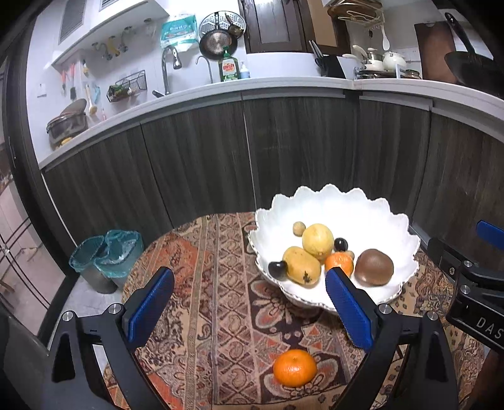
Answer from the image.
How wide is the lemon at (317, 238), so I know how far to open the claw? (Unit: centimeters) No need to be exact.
Approx. 6 centimeters

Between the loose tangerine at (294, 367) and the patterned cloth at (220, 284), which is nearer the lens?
The loose tangerine

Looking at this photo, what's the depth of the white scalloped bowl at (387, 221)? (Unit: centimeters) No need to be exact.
Approx. 30 centimeters

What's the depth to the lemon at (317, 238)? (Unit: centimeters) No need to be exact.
Approx. 28 centimeters

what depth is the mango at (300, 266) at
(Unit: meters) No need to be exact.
Approx. 0.26 meters

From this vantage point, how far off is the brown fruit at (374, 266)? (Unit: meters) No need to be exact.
Approx. 0.22 meters

